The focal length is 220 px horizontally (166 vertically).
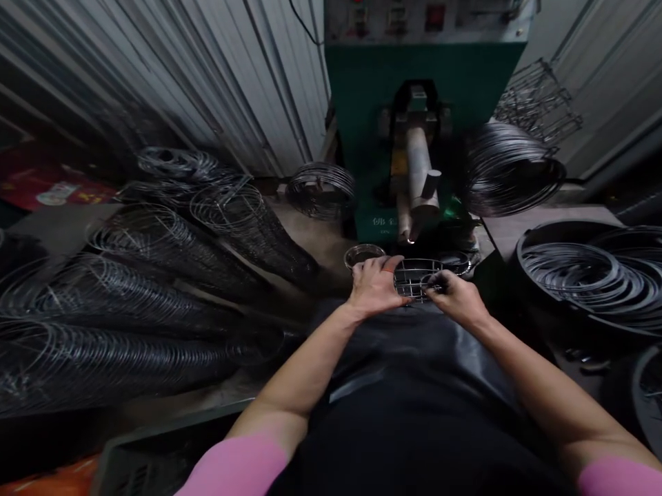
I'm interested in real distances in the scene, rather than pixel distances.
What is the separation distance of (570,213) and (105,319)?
53.91 inches

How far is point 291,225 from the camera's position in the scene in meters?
1.437

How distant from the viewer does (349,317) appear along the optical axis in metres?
0.320

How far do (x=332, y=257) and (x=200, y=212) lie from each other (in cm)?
63.4

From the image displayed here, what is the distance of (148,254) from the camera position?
0.708 meters

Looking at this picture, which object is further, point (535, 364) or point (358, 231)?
point (358, 231)

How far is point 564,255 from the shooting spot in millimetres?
508

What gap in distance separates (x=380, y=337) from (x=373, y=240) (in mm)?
630

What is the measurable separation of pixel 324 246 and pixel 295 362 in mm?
977

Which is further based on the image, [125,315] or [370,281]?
[125,315]

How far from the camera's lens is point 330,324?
32.8 centimetres

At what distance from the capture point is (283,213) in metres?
1.527

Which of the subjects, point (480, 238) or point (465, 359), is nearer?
point (465, 359)

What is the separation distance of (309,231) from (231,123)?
2.497 ft

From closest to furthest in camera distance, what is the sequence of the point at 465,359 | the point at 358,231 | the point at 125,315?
1. the point at 465,359
2. the point at 125,315
3. the point at 358,231

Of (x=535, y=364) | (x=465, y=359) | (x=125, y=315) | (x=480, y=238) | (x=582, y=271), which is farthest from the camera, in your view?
(x=480, y=238)

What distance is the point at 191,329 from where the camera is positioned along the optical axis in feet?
2.713

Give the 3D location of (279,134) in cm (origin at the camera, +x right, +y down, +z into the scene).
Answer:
(-24.3, -74.9, 116.8)

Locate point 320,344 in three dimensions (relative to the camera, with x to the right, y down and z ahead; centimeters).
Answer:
(-1.4, 18.1, 31.0)

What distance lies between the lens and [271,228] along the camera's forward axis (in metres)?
0.752

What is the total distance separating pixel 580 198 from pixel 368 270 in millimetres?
1799

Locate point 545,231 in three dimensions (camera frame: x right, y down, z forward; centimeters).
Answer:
(66.7, -6.9, 57.9)

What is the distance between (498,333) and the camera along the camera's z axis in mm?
251
